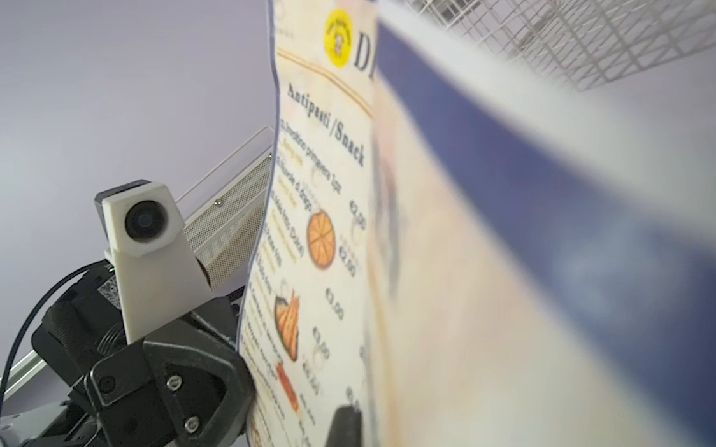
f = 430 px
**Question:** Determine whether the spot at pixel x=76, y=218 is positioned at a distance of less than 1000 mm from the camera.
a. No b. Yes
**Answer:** b. Yes

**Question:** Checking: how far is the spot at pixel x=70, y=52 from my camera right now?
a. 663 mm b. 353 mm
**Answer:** a. 663 mm

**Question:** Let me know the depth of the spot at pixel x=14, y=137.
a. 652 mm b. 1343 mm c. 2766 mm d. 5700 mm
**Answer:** a. 652 mm

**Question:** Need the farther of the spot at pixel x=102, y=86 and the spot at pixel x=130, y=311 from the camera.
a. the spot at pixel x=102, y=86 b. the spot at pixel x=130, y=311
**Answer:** a. the spot at pixel x=102, y=86

